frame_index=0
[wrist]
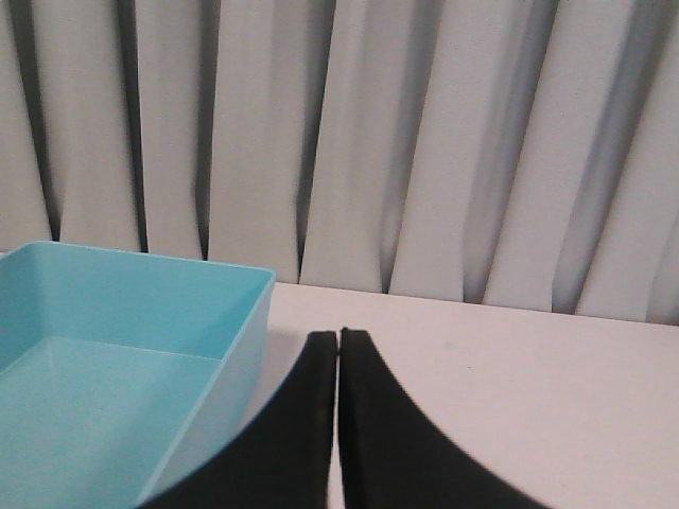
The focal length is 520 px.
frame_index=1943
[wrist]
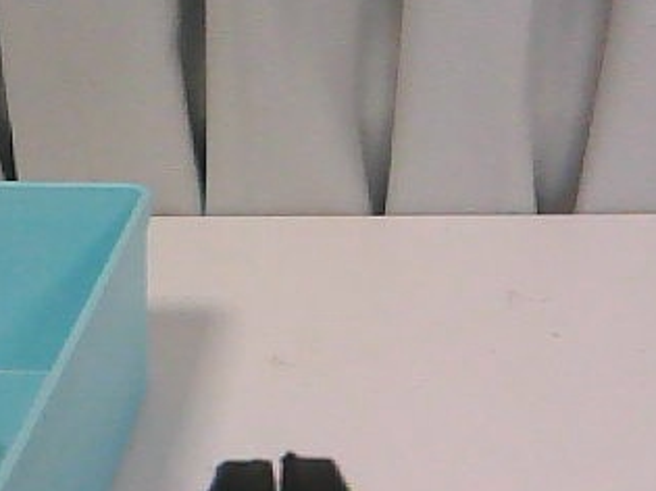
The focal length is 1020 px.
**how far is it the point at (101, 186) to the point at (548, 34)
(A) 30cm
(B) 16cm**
A

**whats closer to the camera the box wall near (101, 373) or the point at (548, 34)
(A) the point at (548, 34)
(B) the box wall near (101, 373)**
B

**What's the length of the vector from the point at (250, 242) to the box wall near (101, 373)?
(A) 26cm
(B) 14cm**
A

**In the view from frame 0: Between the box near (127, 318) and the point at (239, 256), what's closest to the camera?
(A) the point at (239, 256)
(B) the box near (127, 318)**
B

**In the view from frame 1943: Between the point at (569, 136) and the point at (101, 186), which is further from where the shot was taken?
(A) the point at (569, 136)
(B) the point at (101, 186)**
A

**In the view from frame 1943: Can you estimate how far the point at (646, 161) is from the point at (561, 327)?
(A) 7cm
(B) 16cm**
B

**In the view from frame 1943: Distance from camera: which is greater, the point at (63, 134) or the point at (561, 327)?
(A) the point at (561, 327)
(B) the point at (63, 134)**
B

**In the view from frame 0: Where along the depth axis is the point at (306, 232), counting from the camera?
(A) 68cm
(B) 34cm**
A

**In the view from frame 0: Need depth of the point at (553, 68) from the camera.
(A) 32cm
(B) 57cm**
B

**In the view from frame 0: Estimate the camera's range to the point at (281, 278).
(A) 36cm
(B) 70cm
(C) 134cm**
B

